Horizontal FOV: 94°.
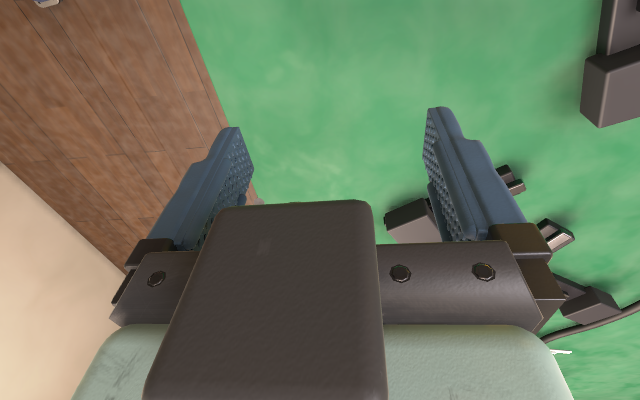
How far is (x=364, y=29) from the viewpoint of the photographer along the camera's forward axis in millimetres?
206

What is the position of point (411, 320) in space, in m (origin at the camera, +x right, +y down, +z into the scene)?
(0.019, 0.025, 0.061)

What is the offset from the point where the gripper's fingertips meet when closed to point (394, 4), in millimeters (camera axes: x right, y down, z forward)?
(42, -97, 39)

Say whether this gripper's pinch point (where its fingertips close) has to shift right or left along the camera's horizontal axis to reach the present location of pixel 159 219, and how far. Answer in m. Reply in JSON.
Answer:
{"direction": "left", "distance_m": 0.064}

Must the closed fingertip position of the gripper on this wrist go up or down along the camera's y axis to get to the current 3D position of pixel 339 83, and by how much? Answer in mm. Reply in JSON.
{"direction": "up", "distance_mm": 61}

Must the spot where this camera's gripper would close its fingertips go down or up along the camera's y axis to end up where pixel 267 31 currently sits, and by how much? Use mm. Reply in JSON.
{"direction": "up", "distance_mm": 88}

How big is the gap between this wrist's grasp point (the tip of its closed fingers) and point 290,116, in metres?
0.114

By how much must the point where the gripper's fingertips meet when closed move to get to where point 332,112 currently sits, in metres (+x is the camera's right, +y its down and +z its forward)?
(0.004, -0.043, 0.096)

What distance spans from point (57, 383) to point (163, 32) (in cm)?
173.4

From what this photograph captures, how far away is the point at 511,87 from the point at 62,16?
1.198 meters

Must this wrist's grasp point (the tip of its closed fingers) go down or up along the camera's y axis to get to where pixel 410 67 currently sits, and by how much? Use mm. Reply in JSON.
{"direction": "up", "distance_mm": 68}

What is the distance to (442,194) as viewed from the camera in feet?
0.390

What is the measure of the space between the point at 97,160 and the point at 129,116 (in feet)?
1.045

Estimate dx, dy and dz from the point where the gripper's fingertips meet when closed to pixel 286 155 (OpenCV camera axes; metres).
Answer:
(-0.038, -0.012, 0.130)

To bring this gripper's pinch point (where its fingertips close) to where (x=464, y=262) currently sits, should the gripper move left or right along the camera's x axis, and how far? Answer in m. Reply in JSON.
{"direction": "right", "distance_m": 0.026}

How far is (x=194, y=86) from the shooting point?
3.283 ft

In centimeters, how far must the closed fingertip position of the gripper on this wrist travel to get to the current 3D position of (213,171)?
6.2

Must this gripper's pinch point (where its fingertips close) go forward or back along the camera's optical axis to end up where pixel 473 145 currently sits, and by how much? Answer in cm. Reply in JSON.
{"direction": "back", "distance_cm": 4.2}

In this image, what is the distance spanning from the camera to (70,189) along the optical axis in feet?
4.573

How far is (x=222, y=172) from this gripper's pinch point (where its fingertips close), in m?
0.059
